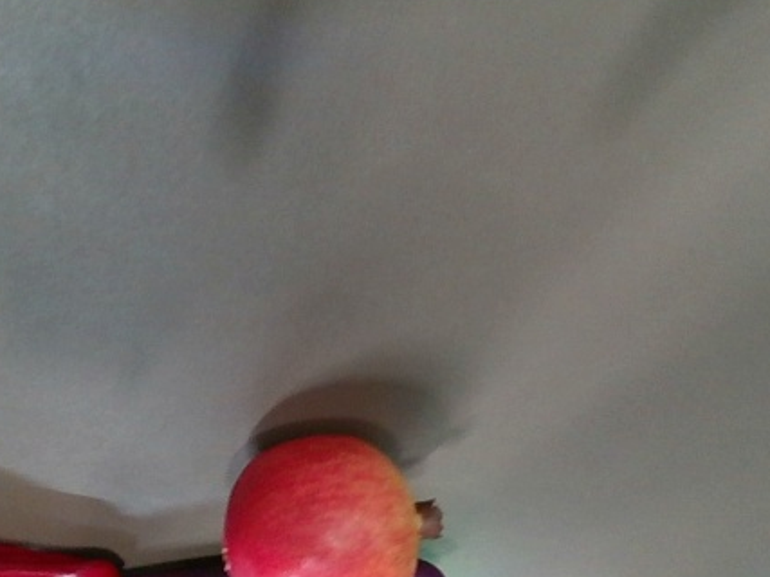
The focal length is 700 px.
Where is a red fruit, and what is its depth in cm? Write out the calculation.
Pixel: (323, 523)
Edge pixels: (226, 531), (419, 531)
Span in pixels = 419 − 226 = 193 px
True span ≈ 7.3 cm
Distance = focal length × true span ÷ span in pixels = 700 × 7.3 ÷ 193 = 26.5 cm
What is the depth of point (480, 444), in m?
0.31
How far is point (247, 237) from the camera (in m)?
0.20
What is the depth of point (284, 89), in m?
0.17
